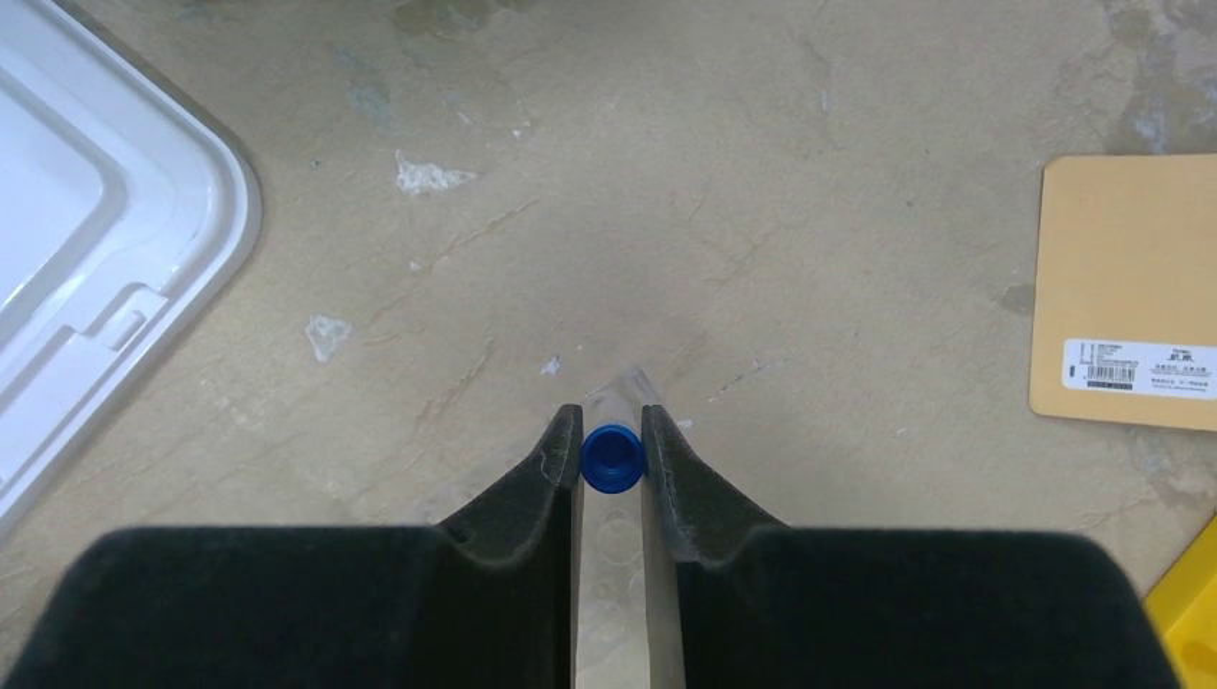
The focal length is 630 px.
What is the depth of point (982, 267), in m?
0.25
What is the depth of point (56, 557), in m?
0.23
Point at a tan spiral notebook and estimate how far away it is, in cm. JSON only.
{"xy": [1125, 272], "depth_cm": 23.9}
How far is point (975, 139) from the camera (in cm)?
25.0
